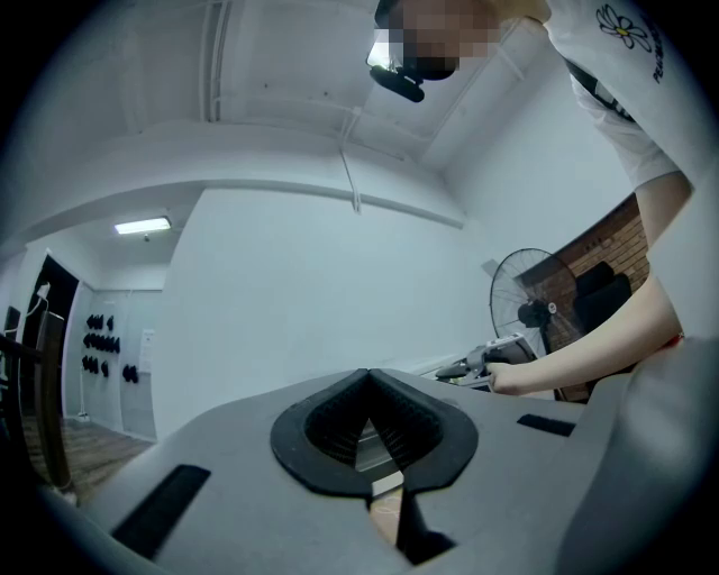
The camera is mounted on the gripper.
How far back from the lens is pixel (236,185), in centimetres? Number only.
83.4

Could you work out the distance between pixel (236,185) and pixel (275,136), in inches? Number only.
34.4

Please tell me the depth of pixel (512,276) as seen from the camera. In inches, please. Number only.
34.1

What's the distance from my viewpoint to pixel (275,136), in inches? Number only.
47.2

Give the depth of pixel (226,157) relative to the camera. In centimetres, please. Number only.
90.3

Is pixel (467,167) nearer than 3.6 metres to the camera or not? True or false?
true

